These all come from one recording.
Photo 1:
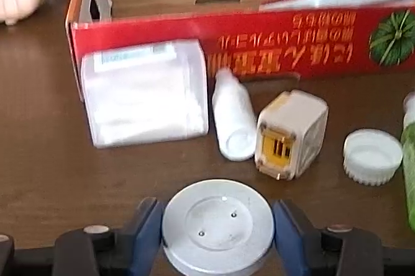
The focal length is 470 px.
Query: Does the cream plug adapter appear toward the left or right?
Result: right
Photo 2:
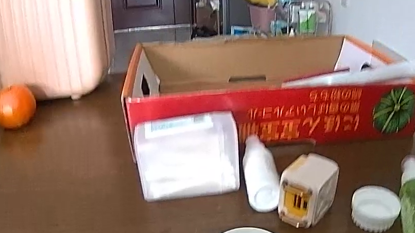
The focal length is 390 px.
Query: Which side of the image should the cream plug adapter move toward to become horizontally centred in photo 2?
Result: left
